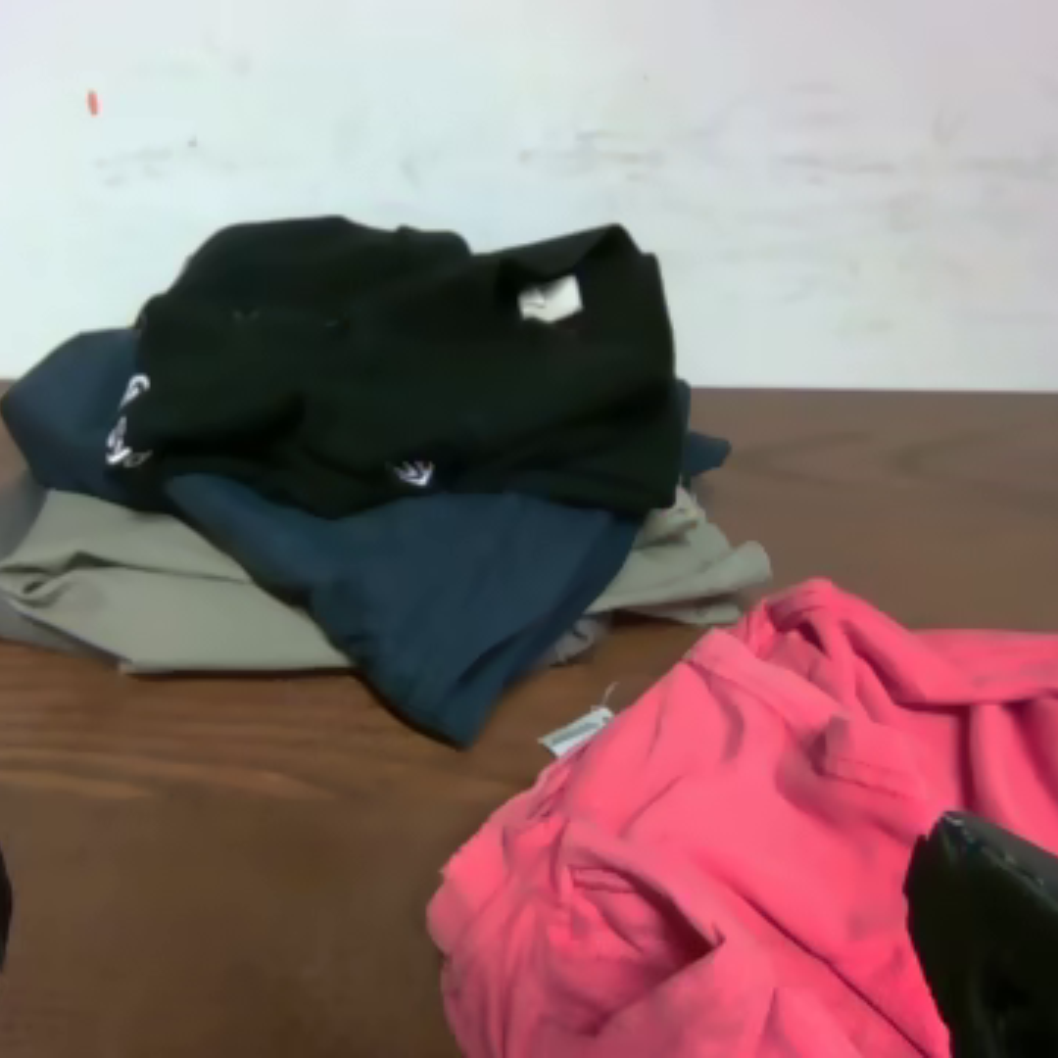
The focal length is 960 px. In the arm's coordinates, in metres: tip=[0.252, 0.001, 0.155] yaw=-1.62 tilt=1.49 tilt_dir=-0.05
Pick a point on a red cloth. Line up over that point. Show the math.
Red cloth: at (706, 792)
Spot straight below the gripper: below the image
Gap right in the image ≈ 0.075 m
Gap up in the image ≈ 0.131 m
Image right, in the arm's axes = (cos(yaw), sin(yaw)) = (cos(-1.62), sin(-1.62)) = (-0.049, -0.999)
Image up, in the arm's axes = (-sin(yaw), cos(yaw)) = (0.999, -0.049)
Move = gap right × image right + gap up × image up = 0.075 × (-0.049, -0.999) + 0.131 × (0.999, -0.049) = (0.127, -0.081) m
Goal = tip + move = (0.252, 0.001) + (0.127, -0.081) = (0.379, -0.080) m
Length of the move = √(0.127² + (-0.081)²) = 0.151 m
Lined up already (within 0.02 m)? 0.151 ≥ 0.02, so no
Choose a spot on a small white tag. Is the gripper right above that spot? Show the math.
Small white tag: at (551, 304)
Spot straight below the gripper: below the image
Gap right in the image ≈ 0.040 m
Gap up in the image ≈ 0.349 m
Image right, in the arm's axes = (cos(yaw), sin(yaw)) = (cos(-1.62), sin(-1.62)) = (-0.049, -0.999)
Image up, in the arm's axes = (-sin(yaw), cos(yaw)) = (0.999, -0.049)
Move = gap right × image right + gap up × image up = 0.040 × (-0.049, -0.999) + 0.349 × (0.999, -0.049) = (0.347, -0.057) m
Goal = tip + move = (0.252, 0.001) + (0.347, -0.057) = (0.599, -0.056) m
Length of the move = √(0.347² + (-0.057)²) = 0.352 m
Lined up (within 0.02 m)? 0.352 ≥ 0.02, so no
